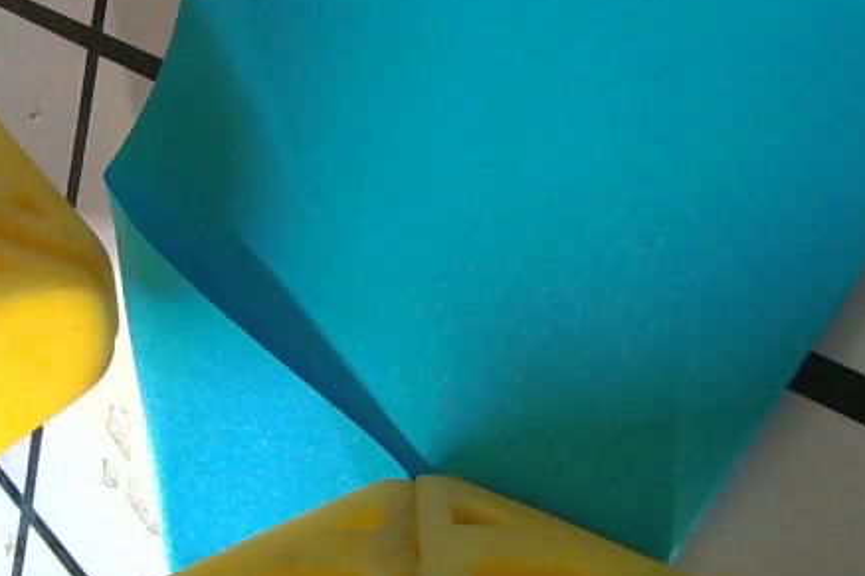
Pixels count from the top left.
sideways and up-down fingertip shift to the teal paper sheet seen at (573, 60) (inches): 0.6 to the right, 2.1 up
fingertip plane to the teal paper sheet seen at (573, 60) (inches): 0.5
